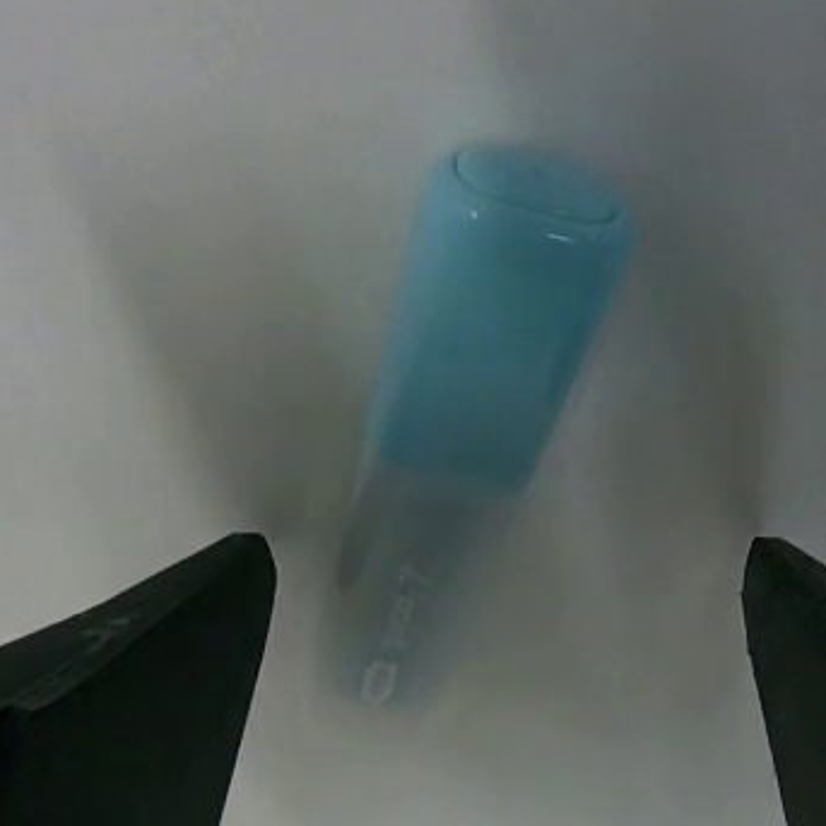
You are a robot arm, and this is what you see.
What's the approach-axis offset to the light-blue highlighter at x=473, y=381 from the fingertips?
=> 0.5cm
